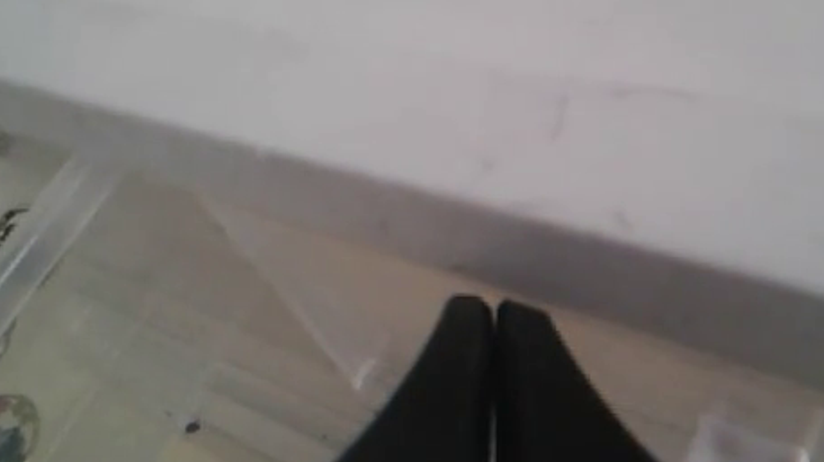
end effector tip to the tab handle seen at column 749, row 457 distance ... 3.5 cm
